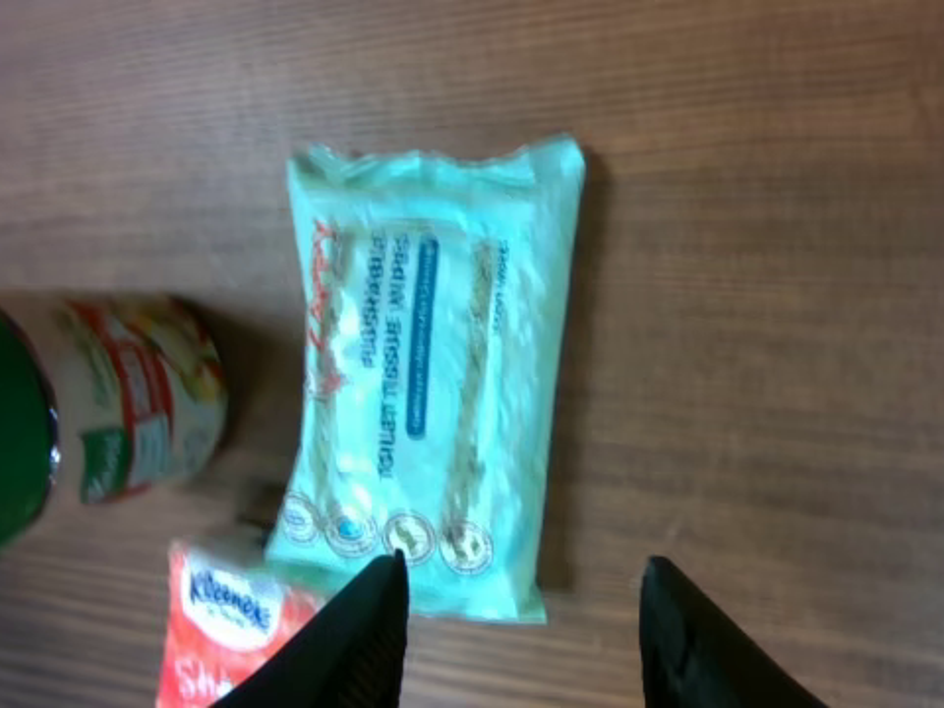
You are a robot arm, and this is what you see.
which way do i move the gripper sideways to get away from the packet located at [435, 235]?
right
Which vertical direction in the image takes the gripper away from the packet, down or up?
down
